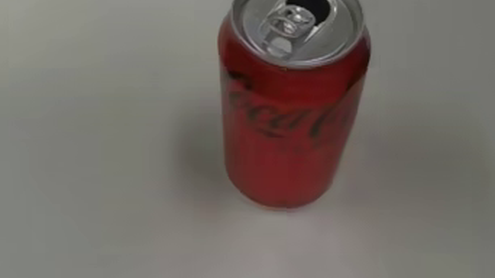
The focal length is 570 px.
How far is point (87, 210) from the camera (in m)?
0.317
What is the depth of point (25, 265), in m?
0.301
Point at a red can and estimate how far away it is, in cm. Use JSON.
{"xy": [293, 65], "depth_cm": 22.0}
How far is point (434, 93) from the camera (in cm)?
36.3
